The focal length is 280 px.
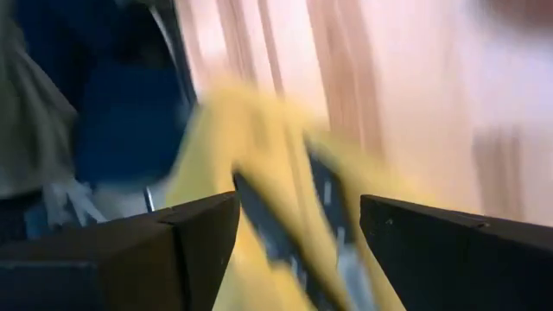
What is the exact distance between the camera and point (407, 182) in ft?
0.639

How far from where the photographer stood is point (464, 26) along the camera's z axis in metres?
0.165

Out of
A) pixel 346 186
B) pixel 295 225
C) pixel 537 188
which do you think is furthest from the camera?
pixel 295 225

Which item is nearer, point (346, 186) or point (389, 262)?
point (389, 262)

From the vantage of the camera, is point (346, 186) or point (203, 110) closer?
point (346, 186)

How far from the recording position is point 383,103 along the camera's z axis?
19.6 cm

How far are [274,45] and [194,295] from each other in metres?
0.212

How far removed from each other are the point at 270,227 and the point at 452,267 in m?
0.209

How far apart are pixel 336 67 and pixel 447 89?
76mm

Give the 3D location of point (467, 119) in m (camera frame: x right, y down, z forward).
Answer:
(0.118, -0.022, 0.171)

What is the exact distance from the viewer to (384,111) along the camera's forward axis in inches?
7.72

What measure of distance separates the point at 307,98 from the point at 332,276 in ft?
0.493

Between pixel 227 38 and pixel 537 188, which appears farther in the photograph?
pixel 227 38

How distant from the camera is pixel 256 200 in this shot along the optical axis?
0.269m

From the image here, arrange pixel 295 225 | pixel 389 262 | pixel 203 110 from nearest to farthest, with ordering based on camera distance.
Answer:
pixel 389 262
pixel 295 225
pixel 203 110

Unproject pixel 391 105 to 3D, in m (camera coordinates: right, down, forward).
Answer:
(0.080, -0.035, 0.193)

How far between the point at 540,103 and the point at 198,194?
29.1cm

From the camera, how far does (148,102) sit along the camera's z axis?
0.464m

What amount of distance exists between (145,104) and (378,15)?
0.399 m

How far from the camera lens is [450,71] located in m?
0.172

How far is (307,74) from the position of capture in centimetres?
22.4

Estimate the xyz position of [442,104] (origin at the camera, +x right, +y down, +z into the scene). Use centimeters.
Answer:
(10.6, -3.3, 17.7)

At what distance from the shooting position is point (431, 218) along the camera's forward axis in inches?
2.72
